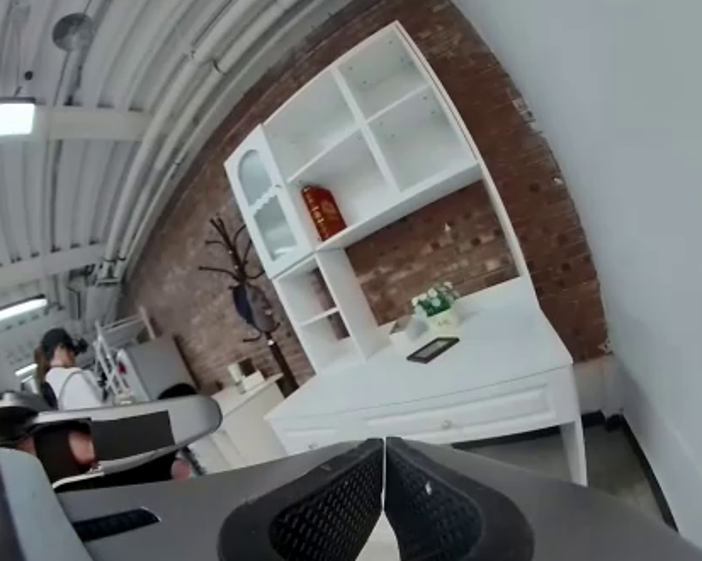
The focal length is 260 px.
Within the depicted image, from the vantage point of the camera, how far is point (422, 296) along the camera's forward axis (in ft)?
3.058

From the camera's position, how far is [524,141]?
0.863m

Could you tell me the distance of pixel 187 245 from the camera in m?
2.087

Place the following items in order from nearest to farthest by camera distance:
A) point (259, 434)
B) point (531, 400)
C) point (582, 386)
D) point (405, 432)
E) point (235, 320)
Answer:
point (531, 400), point (405, 432), point (582, 386), point (259, 434), point (235, 320)

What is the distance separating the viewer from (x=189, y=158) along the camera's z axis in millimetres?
1852

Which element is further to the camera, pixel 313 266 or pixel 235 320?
pixel 235 320

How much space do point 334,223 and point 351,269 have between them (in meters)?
0.228

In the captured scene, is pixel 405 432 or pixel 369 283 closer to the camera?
pixel 405 432

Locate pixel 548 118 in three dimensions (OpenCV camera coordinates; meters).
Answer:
(0.688, -0.626, 0.714)

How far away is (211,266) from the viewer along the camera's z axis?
1.951 meters

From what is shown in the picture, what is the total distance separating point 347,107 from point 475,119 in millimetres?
568

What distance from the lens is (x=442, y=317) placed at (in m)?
0.928

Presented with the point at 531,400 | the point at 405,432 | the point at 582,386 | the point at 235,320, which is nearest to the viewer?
the point at 531,400

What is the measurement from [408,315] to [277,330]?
0.979 meters

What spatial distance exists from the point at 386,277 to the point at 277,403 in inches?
43.95

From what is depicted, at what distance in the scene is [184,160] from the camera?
1.832m

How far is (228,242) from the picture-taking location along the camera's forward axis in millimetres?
1437

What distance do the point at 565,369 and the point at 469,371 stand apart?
0.723 feet

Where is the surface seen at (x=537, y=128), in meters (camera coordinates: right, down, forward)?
(0.729, -0.651, 0.825)

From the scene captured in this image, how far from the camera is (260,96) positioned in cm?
146.7

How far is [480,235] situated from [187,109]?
187.5 centimetres

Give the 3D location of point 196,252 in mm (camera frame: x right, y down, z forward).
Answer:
(-1290, -258, 2034)

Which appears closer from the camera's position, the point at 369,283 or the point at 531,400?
the point at 531,400
